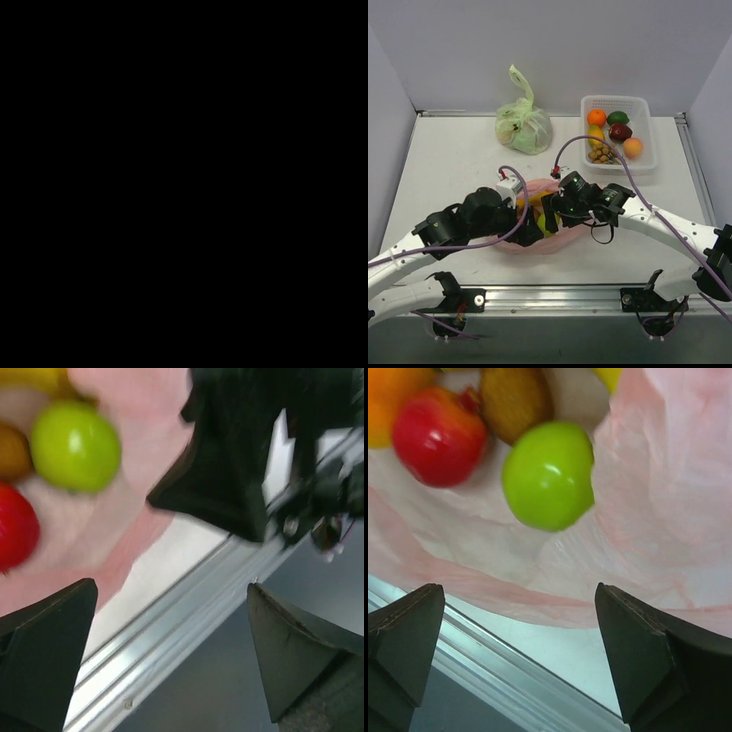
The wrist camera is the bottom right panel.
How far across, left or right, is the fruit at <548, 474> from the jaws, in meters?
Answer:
Right 0.021 meters.
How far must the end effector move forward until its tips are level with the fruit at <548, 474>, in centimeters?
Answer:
8.0 centimeters.
